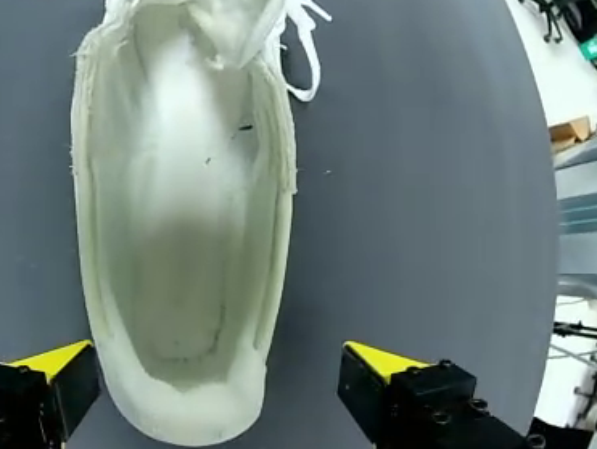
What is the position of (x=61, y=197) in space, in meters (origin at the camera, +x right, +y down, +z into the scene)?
(-0.134, -0.016, 0.160)

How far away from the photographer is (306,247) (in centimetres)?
21.3

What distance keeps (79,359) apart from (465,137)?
323mm

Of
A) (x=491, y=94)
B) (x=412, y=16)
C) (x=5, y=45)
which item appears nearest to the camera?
(x=5, y=45)

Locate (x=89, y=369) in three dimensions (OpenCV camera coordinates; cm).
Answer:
(-6.5, 4.9, 8.8)

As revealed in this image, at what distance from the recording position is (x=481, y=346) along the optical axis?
0.275 meters

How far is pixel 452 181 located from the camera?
269 millimetres

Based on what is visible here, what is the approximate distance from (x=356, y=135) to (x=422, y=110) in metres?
0.078

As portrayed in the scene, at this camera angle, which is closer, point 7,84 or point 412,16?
point 7,84

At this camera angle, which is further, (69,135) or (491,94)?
(491,94)

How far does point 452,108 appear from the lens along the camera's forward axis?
280 millimetres

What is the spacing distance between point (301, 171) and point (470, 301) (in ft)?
0.623

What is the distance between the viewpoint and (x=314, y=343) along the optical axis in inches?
8.30

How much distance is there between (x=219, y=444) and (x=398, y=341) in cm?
14.4

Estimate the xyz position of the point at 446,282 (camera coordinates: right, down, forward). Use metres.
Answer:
(0.123, 0.046, 0.257)

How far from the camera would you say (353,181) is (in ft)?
0.753

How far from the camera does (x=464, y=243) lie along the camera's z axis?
26.8 cm

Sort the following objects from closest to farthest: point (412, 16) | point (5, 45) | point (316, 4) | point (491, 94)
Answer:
point (5, 45) < point (316, 4) < point (412, 16) < point (491, 94)

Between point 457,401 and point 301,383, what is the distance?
0.155 m

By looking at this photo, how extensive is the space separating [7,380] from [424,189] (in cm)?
26.9

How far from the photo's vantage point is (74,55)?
16.5 cm

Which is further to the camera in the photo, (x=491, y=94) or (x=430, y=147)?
(x=491, y=94)

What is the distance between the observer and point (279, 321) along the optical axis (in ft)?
0.666
